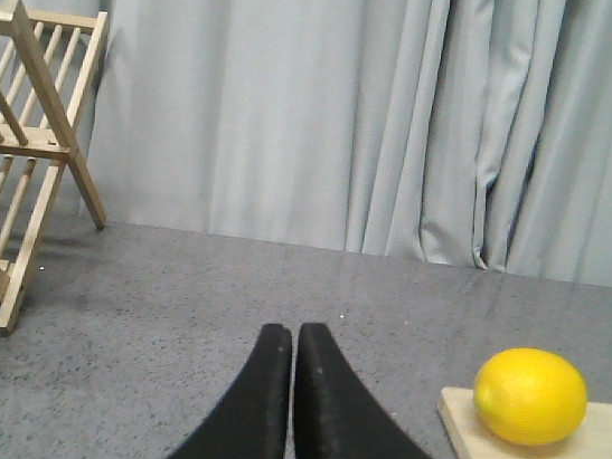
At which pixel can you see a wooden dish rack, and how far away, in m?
(5,162), 0.554 m

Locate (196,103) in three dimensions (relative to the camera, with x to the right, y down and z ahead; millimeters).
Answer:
(-146, -168, 724)

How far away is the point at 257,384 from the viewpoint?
8.7cm

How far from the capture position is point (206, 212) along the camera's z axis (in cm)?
78.6

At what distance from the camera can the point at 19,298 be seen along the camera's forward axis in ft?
1.629

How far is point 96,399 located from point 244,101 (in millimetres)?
454

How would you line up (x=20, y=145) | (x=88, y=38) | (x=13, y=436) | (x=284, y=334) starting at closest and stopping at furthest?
(x=284, y=334) < (x=13, y=436) < (x=20, y=145) < (x=88, y=38)

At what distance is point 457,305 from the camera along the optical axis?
0.678 metres

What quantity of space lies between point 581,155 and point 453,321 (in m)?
0.331

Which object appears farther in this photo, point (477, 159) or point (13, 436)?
point (477, 159)

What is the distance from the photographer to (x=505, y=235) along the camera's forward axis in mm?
784

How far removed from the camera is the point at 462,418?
0.433m

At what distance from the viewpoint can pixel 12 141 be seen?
535mm

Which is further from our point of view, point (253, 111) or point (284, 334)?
point (253, 111)

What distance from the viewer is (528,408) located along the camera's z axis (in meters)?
0.385

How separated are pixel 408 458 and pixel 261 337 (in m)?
0.041

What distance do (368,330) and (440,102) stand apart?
12.96 inches

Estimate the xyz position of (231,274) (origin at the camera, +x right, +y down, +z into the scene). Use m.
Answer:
(-0.091, 0.054, 0.666)

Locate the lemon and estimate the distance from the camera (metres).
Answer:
(529, 394), 0.387 metres
